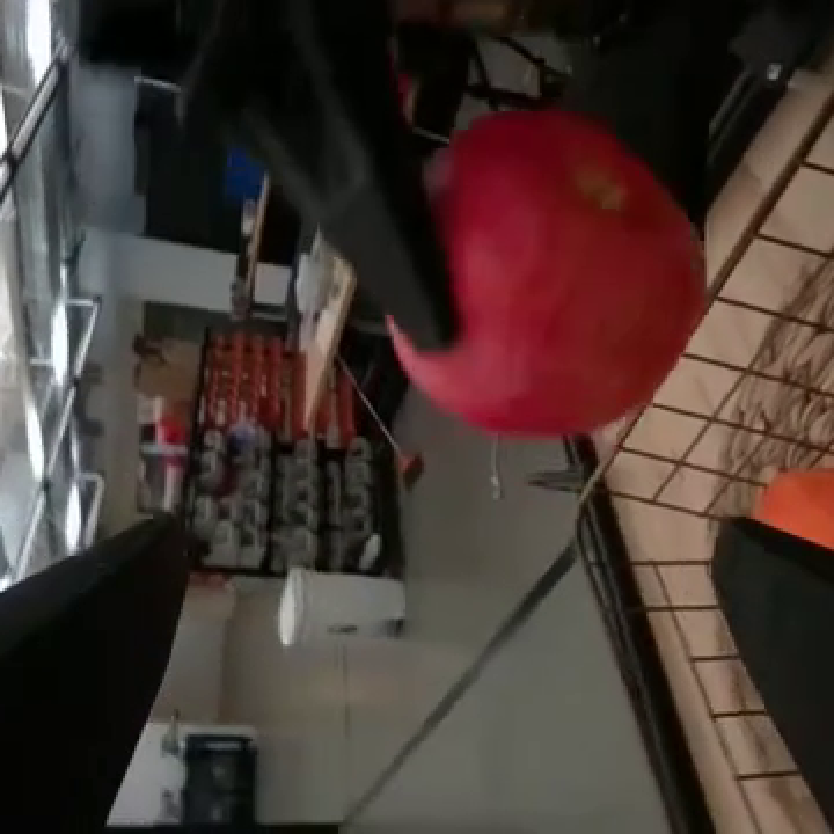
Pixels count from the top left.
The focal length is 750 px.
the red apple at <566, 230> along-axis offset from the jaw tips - 54 mm
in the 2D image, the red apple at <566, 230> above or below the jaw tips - above
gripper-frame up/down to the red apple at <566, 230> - up by 41 mm
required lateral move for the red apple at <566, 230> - right
